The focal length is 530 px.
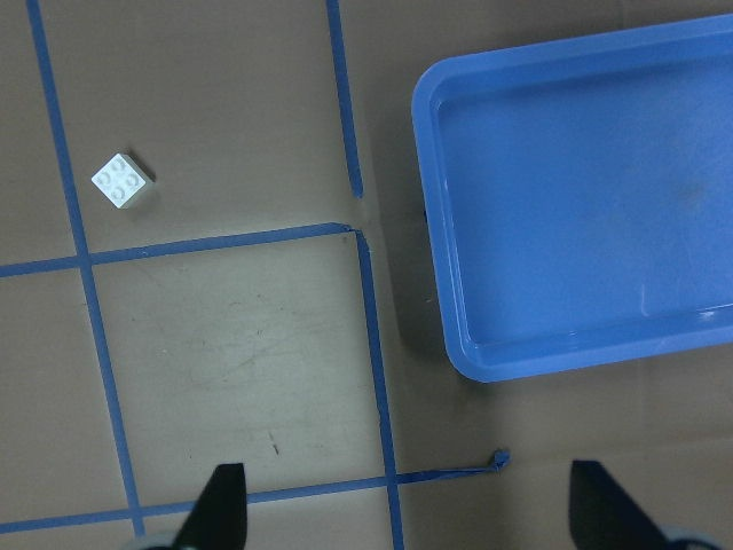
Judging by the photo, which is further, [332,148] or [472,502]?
[472,502]

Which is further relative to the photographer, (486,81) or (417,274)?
(417,274)

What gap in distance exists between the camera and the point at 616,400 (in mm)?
490

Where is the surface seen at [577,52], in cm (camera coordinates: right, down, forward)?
(16.0, -17.3, 41.1)

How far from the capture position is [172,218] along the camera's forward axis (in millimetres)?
457

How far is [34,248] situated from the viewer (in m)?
0.458

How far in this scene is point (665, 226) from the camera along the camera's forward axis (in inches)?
18.28

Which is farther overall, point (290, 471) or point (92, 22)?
point (290, 471)

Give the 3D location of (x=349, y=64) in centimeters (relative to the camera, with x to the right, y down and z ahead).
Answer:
(-1.8, -17.5, 44.2)

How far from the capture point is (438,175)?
0.428 metres

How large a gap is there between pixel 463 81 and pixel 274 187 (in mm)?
179

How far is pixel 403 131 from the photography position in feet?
1.479

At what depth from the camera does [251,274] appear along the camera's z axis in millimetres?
466

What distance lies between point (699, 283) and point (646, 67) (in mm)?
195

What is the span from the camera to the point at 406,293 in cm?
47.1

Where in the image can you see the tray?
(585, 205)

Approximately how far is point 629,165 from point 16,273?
54.0cm

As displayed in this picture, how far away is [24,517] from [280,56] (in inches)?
18.94
